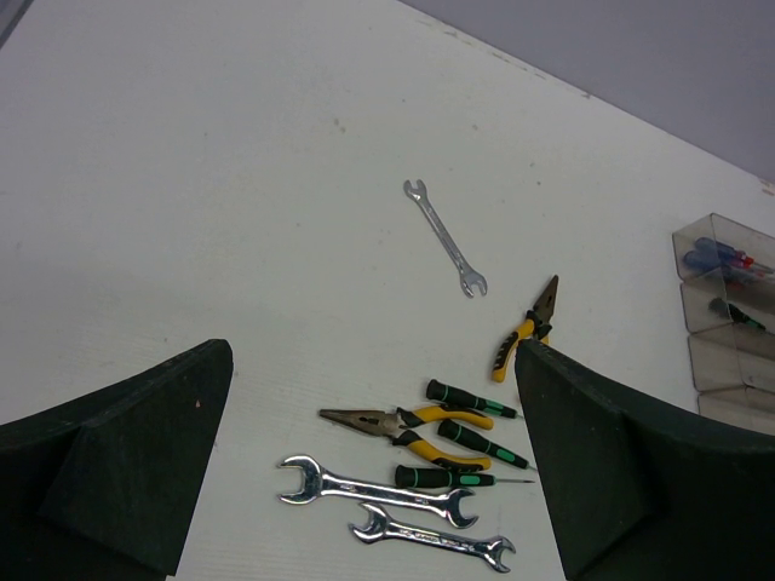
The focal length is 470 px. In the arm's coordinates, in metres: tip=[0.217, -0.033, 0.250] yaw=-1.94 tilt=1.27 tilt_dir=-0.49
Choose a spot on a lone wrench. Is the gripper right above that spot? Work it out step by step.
Lone wrench: at (443, 237)
Spot straight below the gripper: (268, 427)
Offset right in the picture ~ 0.169 m
Offset up in the picture ~ 0.203 m
Picture right, in the arm's axes = (cos(yaw), sin(yaw)) = (cos(-1.94), sin(-1.94)) = (-0.361, -0.933)
Picture up, in the arm's axes = (-sin(yaw), cos(yaw)) = (0.933, -0.361)
Move = offset right * picture right + offset up * picture up = 0.169 * (-0.361, -0.933) + 0.203 * (0.933, -0.361) = (0.128, -0.231) m
Target = tip + move = (0.217, -0.033) + (0.128, -0.231) = (0.345, -0.264) m
Length of the move = sqrt(0.128**2 + (-0.231)**2) = 0.264 m
Lined up (within 0.02 m)? 0.264 >= 0.02, so no
